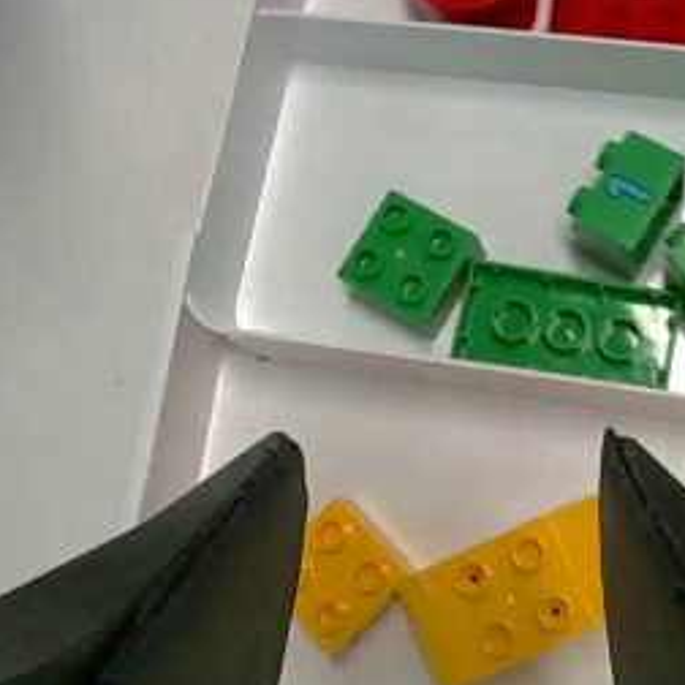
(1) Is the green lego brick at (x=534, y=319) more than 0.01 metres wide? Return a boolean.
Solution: true
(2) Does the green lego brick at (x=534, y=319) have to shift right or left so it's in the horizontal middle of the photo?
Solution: left
